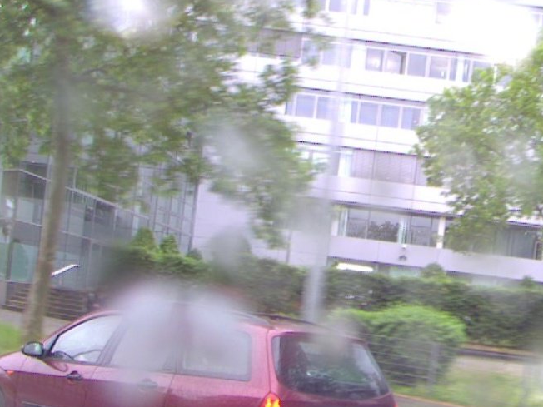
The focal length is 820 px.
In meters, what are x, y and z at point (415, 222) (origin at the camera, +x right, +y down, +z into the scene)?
(10.31, 1.21, 58.74)

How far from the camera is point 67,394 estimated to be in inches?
274

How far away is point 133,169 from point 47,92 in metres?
4.36

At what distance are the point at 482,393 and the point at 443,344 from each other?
2148 mm

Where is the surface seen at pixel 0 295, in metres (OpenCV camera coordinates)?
(-11.02, 3.83, 36.68)

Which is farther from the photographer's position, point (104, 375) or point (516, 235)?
point (516, 235)

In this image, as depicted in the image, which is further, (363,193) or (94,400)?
(363,193)

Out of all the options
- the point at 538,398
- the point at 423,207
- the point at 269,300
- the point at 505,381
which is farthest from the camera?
the point at 423,207

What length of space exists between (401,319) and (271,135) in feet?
24.1

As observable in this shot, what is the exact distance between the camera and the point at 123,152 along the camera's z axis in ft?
52.4

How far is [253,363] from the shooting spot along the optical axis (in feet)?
19.7

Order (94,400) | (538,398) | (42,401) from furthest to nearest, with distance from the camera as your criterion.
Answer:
(538,398), (42,401), (94,400)

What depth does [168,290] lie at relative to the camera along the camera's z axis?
28.9 meters

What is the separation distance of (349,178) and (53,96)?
3992 centimetres

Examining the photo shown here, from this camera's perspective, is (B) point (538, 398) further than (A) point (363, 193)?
No

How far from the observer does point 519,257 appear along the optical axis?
5697 centimetres

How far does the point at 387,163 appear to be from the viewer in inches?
2293

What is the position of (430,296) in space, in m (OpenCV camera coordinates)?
(5.01, 2.78, 25.76)

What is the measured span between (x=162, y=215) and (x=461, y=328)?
41628mm

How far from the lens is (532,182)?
33586 millimetres

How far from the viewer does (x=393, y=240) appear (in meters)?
63.8

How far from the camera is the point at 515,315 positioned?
25.1 metres

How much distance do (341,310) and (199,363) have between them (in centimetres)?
1688
